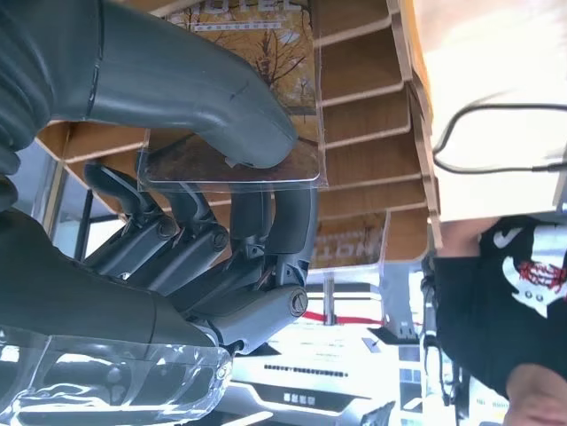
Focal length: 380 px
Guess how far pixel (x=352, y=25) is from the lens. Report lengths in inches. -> 6in
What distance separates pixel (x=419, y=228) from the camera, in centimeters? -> 25cm
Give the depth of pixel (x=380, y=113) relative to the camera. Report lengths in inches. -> 8in
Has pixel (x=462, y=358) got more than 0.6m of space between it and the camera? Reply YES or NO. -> YES
